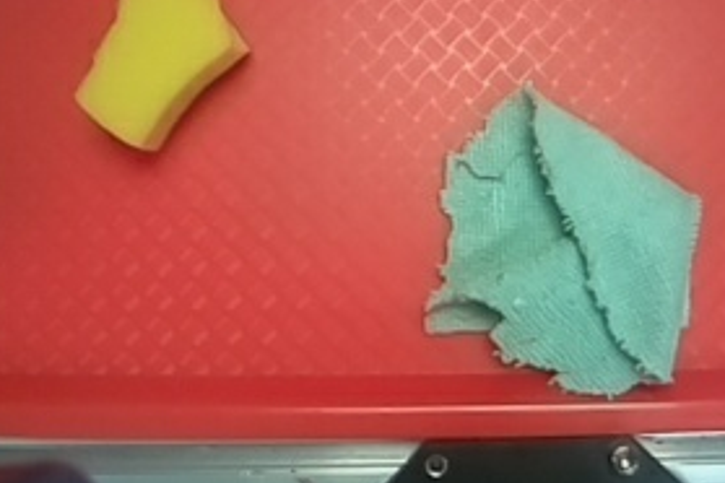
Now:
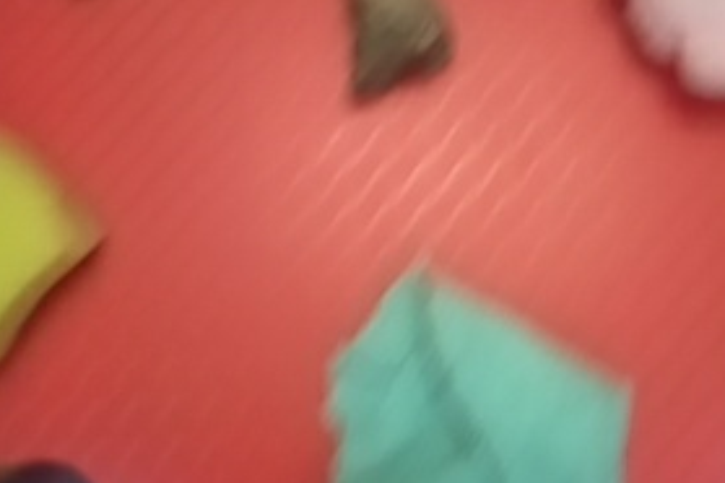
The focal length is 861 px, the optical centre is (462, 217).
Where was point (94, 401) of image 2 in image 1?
[240, 188]
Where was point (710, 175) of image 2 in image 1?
out of view
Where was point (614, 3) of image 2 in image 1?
out of view
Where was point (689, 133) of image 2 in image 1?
out of view
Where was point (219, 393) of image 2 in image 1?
[348, 186]
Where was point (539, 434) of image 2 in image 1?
[625, 227]
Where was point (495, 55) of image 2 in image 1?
out of view
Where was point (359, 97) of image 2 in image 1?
out of view
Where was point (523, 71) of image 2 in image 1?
out of view
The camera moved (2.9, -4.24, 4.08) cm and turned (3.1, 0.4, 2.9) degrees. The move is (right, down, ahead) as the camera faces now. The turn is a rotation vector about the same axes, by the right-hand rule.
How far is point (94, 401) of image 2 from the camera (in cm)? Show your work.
Same point in image 1: (240, 188)
Lens distortion: small
With the camera's turn undone = (240, 188) rotated by (-3.1, -0.4, -2.9) degrees = (234, 246)
Parallax in y = 246 − 401 = -155 px
Pixels from centre = 246 − 217 = 29 px
Depth = (focal length × move down − pixels from centre × move ahead) ÷ parallax = (861 × (-4.24) − 29 × 4.08) ÷ (-155) = (-3650.64 − 118.32) ÷ (-155) = -3768.96 ÷ (-155) = 24.3 cm
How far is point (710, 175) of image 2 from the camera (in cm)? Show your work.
Same point in image 1: out of view, so can't triangulate
Depth ≈ 25.3 cm
